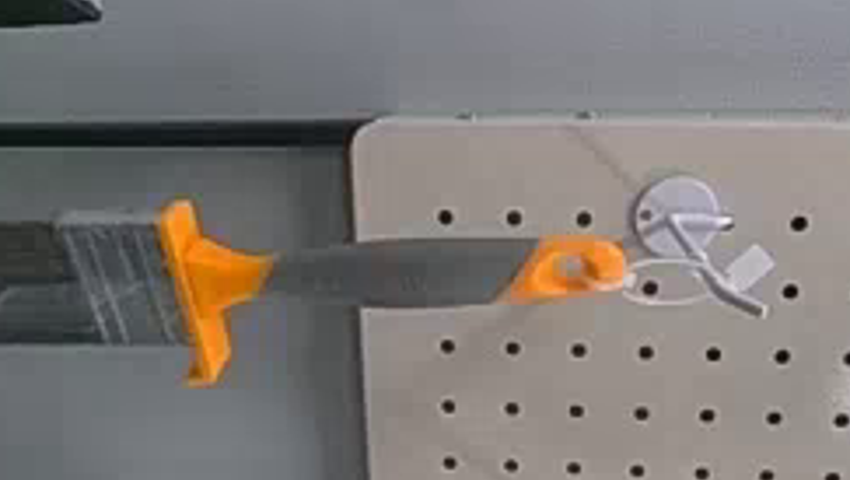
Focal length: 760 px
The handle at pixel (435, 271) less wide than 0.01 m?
Nope
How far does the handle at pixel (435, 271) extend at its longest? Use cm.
Approximately 10.8 cm
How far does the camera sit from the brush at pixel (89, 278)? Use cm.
Approximately 23.7 cm
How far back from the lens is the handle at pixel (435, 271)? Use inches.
Approximately 8.9 in
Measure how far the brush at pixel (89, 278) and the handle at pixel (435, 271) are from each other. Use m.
Approximately 0.110 m
